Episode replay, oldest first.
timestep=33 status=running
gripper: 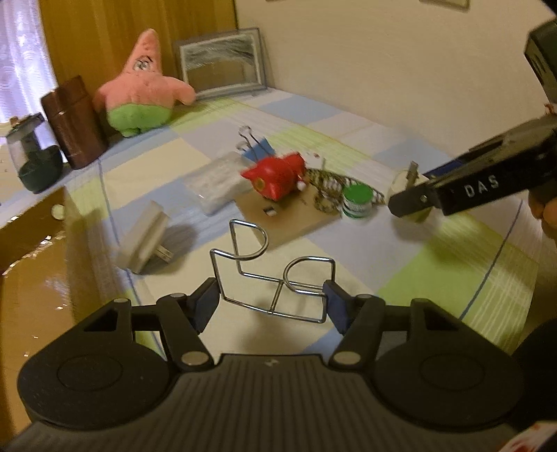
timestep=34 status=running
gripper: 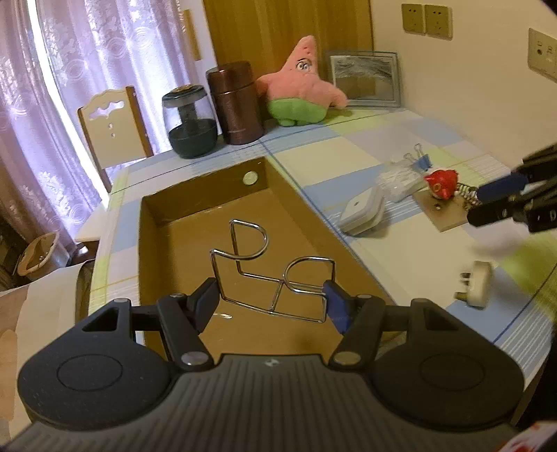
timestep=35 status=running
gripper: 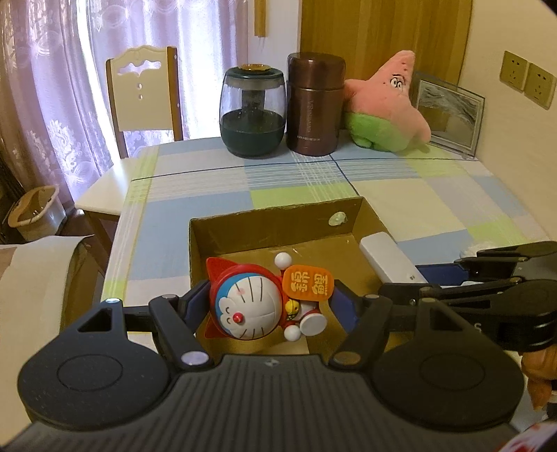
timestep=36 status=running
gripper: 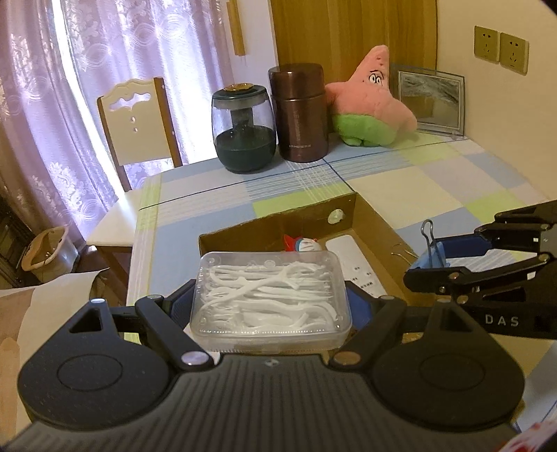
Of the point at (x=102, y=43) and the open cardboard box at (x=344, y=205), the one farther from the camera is the point at (x=102, y=43).
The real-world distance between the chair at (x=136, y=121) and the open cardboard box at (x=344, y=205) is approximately 1027mm.
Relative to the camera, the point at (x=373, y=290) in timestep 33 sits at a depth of 204mm.
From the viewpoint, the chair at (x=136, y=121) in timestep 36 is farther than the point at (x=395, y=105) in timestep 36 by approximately 494mm.
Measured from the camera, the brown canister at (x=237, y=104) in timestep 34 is 551mm away.
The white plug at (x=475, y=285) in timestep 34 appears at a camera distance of 212mm.
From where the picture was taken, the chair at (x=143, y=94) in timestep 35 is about 918mm away.
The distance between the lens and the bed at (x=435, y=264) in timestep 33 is 211mm.
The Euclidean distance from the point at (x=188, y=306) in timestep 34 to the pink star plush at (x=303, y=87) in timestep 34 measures 581mm.
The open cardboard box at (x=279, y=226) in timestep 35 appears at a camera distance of 307mm.
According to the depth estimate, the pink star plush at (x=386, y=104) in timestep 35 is 438mm from the camera.
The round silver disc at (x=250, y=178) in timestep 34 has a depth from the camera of 432mm.
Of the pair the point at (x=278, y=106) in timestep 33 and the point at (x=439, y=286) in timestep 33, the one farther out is the point at (x=278, y=106) in timestep 33.
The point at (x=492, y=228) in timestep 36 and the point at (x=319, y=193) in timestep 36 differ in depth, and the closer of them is the point at (x=492, y=228) in timestep 36.
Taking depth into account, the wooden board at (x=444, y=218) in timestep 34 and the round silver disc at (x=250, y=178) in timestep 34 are 320mm apart.
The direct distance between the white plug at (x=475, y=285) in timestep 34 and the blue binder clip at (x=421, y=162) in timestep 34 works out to 260mm.
